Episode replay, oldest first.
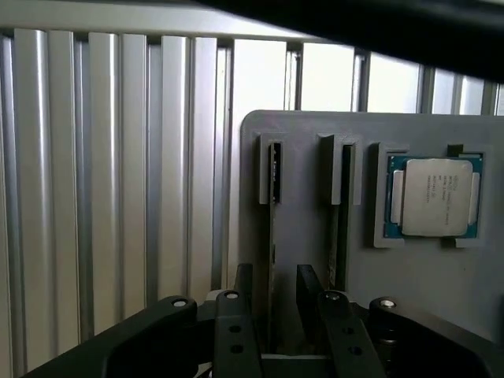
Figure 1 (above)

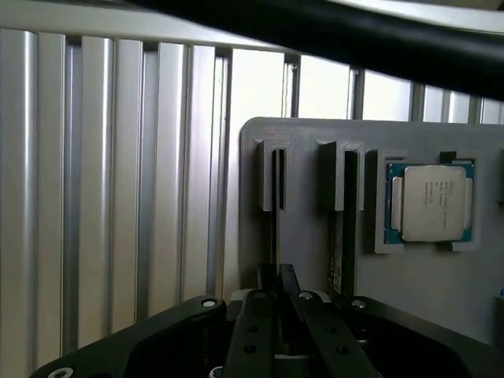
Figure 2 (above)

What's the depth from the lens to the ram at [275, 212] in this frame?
154 millimetres
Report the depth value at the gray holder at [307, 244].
177 millimetres
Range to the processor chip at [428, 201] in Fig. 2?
170 millimetres
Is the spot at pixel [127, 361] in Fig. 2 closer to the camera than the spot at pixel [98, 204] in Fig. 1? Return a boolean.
true
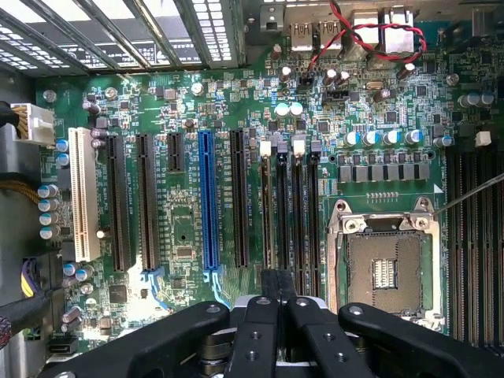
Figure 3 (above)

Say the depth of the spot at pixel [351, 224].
206 millimetres
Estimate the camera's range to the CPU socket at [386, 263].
210 millimetres
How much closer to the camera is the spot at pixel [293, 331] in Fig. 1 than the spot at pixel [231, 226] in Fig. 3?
29 millimetres
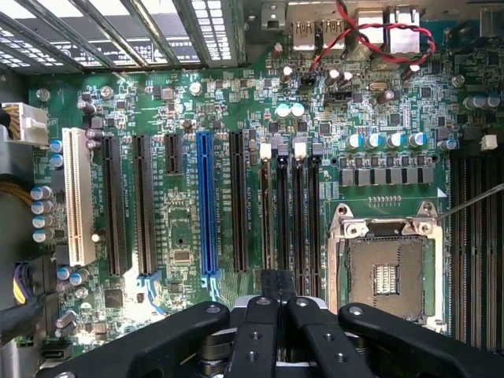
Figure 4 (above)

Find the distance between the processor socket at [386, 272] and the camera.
206 millimetres
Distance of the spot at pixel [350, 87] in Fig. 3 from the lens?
208 millimetres
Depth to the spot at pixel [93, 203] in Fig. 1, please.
180 millimetres
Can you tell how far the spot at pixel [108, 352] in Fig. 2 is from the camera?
78 millimetres
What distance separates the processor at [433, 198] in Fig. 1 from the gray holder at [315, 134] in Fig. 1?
73 millimetres
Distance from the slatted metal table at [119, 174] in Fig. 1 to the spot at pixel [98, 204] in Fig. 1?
22 millimetres
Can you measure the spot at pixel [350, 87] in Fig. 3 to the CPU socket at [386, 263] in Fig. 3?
122 millimetres
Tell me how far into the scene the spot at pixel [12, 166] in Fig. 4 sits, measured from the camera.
195 millimetres
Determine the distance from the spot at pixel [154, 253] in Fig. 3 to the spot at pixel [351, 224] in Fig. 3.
133 millimetres
